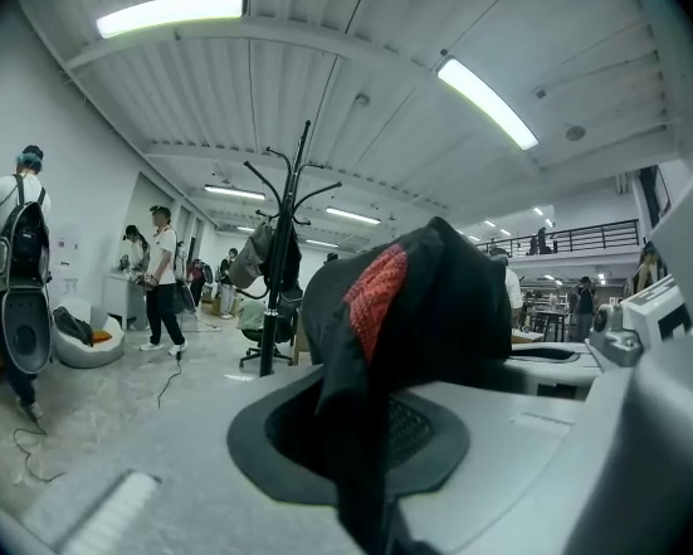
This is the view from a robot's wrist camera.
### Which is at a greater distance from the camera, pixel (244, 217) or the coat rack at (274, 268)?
Pixel (244, 217).

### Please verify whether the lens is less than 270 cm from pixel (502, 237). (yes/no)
No.

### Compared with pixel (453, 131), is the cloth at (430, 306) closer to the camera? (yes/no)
Yes.

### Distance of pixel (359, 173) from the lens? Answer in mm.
2797 mm.

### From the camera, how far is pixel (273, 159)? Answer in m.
2.437 m.

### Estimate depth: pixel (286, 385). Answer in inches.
3.0 in.

